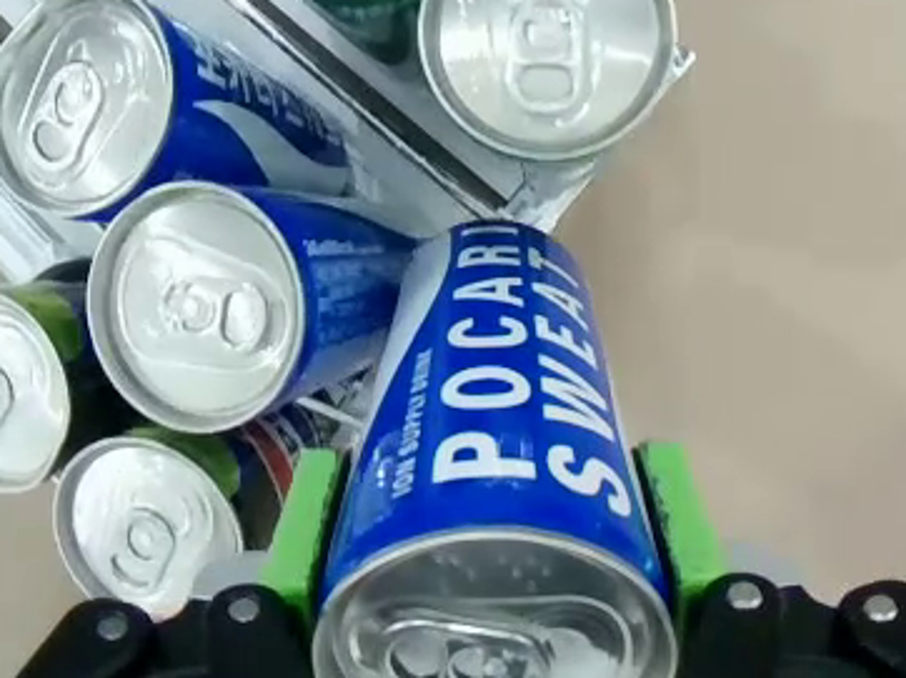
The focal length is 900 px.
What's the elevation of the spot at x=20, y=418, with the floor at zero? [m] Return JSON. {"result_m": 0.123}
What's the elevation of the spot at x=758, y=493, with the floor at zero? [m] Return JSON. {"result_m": 0.000}
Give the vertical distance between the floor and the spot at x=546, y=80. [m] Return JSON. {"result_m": 0.139}
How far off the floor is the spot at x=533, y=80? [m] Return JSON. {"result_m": 0.139}
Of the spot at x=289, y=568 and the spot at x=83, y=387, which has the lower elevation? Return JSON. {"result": "spot at x=83, y=387"}
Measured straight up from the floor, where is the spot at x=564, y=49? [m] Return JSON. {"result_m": 0.139}
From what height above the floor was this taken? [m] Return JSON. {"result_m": 0.321}
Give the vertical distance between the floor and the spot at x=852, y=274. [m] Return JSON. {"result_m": 0.000}
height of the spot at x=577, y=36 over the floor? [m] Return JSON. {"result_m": 0.139}
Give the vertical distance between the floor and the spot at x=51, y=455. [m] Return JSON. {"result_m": 0.124}
